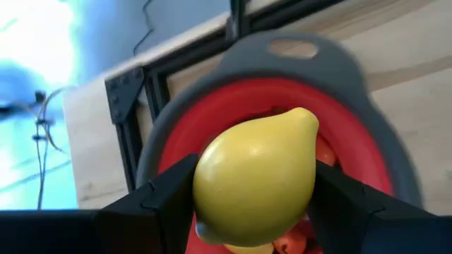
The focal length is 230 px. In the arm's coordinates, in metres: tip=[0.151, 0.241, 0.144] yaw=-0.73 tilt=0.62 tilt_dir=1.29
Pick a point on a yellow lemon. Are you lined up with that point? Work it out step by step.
Yellow lemon: at (254, 177)
Going straight down, the gripper lands at: (248, 168)
Offset right in the picture ≈ 0.009 m
Offset up in the picture ≈ -0.004 m
Picture right, in the arm's axes = (cos(yaw), sin(yaw)) = (cos(-0.73), sin(-0.73)) = (0.745, -0.667)
Picture up, in the arm's axes = (-sin(yaw), cos(yaw)) = (0.667, 0.745)
Move = offset right × picture right + offset up × picture up = 0.009 × (0.745, -0.667) + (-0.004) × (0.667, 0.745) = (0.004, -0.009) m
Goal = tip + move = (0.151, 0.241) + (0.004, -0.009) = (0.155, 0.232) m
Length of the move = √(0.004² + (-0.009)²) = 0.010 m
Lined up (within 0.02 m)? 0.010 < 0.02, so yes
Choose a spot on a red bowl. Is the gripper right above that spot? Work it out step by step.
Red bowl: at (282, 81)
Going straight down, the gripper lands at: (248, 168)
Offset right in the picture ≈ 0.016 m
Offset up in the picture ≈ 0.065 m
Picture right, in the arm's axes = (cos(yaw), sin(yaw)) = (cos(-0.73), sin(-0.73)) = (0.745, -0.667)
Picture up, in the arm's axes = (-sin(yaw), cos(yaw)) = (0.667, 0.745)
Move = offset right × picture right + offset up × picture up = 0.016 × (0.745, -0.667) + 0.065 × (0.667, 0.745) = (0.055, 0.038) m
Goal = tip + move = (0.151, 0.241) + (0.055, 0.038) = (0.206, 0.279) m
Length of the move = √(0.055² + 0.038²) = 0.067 m
Lined up (within 0.02 m)? 0.067 ≥ 0.02, so no
